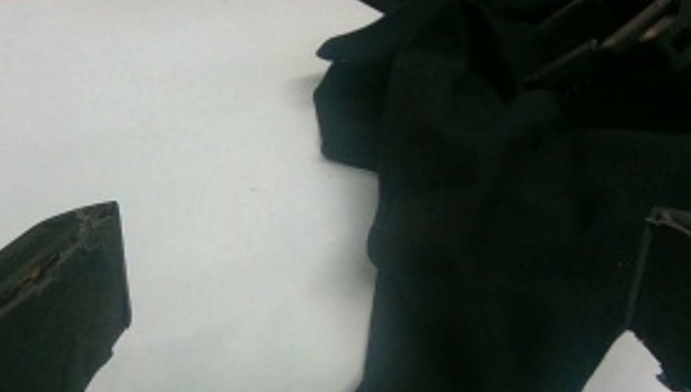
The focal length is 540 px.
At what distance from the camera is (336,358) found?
17.1 centimetres

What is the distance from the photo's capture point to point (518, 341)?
0.169m

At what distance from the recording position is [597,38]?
308 mm

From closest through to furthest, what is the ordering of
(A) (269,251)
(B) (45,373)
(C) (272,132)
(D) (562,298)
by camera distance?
(B) (45,373) → (D) (562,298) → (A) (269,251) → (C) (272,132)

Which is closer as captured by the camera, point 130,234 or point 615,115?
point 130,234

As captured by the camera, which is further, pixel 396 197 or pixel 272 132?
pixel 272 132

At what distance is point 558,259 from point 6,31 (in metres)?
0.320

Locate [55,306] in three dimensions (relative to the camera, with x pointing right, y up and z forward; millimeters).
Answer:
(-39, -15, 70)

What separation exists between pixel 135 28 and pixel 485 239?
0.252 m

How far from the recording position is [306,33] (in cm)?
34.2

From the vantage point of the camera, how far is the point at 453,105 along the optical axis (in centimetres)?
23.9

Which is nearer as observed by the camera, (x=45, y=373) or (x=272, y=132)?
(x=45, y=373)

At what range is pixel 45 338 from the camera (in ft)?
0.223

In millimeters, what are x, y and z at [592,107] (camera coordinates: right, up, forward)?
(122, 44, 271)

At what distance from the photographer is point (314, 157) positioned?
24.9 cm

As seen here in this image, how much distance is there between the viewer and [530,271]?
0.607 feet

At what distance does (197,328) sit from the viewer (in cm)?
17.4

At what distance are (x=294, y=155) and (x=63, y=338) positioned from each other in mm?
181

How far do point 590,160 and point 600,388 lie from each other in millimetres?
93

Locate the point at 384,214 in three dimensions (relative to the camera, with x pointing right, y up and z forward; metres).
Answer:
(0.014, -0.007, 0.199)

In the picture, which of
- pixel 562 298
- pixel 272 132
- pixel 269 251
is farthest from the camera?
pixel 272 132

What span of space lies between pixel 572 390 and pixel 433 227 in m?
0.065
